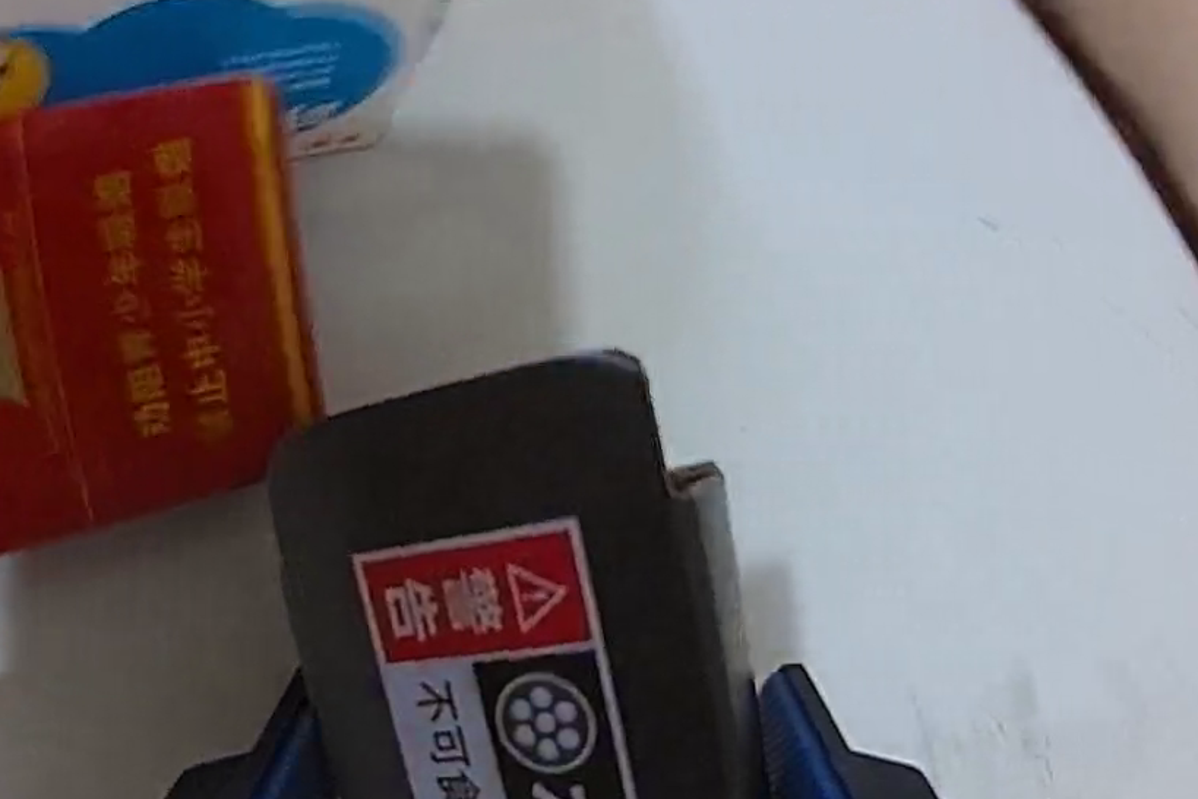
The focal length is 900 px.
Of the table near 923,258 and the red cigarette pack near 2,346, which has the smaller depth? Answer in a sentence.
It's the red cigarette pack.
Edge to edge, how wide is the red warning label near 474,591? Tell me briefly.
1.3 cm or so.
Along the viewing direction, how far away is the red warning label near 474,591? Tell me briefly.
Depth: 9.1 cm.
